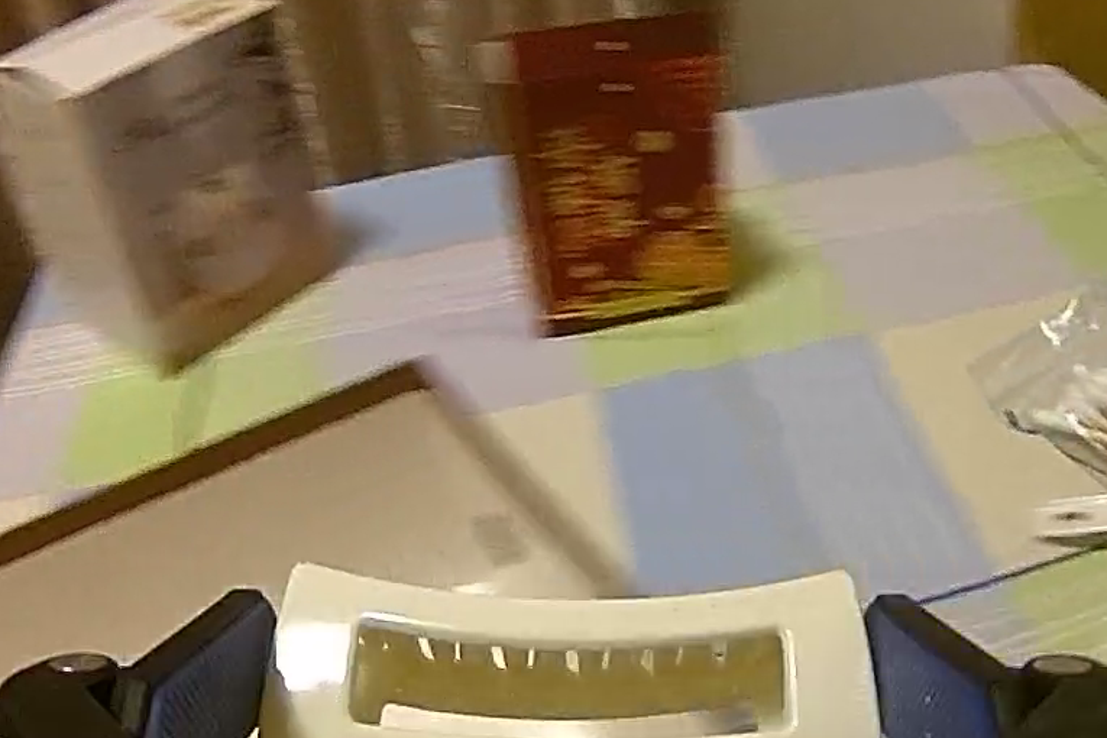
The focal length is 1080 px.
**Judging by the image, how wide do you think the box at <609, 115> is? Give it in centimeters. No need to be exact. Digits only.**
10

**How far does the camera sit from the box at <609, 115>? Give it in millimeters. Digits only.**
513

